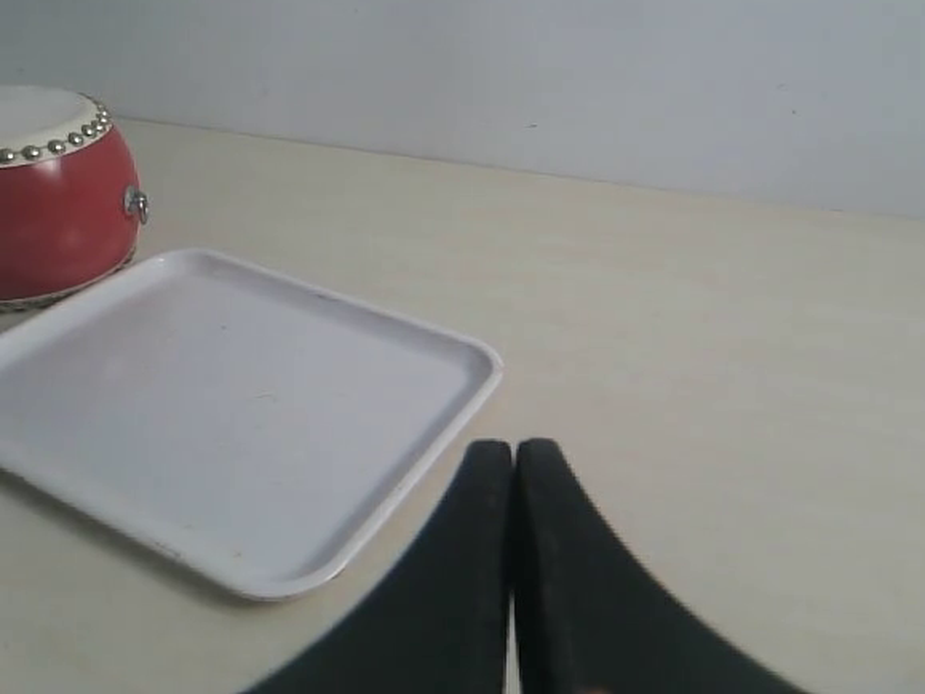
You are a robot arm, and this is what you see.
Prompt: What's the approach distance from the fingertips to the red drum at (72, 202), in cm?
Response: 34.1

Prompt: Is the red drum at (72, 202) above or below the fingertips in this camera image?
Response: above

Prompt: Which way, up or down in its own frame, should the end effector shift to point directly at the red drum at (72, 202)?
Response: down

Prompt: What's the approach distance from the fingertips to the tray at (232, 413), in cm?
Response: 25.5

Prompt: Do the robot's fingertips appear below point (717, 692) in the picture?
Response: no

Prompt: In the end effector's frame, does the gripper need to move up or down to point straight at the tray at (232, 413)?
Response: down

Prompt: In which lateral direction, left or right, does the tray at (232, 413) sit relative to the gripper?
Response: left

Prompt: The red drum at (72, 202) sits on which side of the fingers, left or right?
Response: left

